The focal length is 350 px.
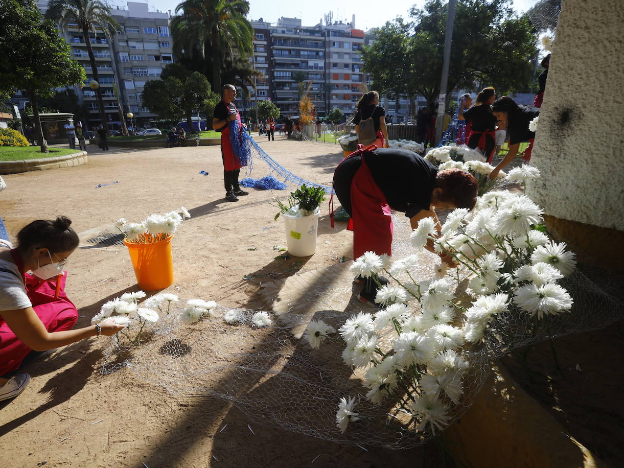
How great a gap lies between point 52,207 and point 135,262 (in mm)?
4385

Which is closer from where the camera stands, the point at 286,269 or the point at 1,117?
the point at 286,269

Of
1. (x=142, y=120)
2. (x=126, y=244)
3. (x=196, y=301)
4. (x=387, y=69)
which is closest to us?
(x=196, y=301)

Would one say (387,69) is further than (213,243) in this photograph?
Yes

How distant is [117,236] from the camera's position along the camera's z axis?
14.8ft

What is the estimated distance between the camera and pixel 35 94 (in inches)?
474

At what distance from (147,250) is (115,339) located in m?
0.82

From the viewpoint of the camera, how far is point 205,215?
540cm

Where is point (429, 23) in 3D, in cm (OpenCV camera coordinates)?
(556, -1004, 1680)

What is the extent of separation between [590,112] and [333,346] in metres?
2.02

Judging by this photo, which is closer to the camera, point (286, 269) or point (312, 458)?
point (312, 458)

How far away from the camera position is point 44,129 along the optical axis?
2237 cm

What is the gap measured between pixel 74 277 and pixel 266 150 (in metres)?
13.6

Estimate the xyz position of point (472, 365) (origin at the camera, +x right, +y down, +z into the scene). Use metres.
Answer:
(0.57, 0.47, 1.27)

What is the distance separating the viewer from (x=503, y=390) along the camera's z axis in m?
1.21

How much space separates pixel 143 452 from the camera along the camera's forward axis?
161 centimetres

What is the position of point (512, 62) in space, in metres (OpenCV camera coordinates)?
(8.55, -7.35, 15.15)

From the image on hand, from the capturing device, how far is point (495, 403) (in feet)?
3.89

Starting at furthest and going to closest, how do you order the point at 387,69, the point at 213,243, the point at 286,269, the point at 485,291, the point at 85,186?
1. the point at 387,69
2. the point at 85,186
3. the point at 213,243
4. the point at 286,269
5. the point at 485,291

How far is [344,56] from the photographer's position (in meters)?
69.2

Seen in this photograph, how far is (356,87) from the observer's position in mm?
70678

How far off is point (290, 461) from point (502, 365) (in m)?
1.00

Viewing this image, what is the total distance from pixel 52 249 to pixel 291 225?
214 centimetres
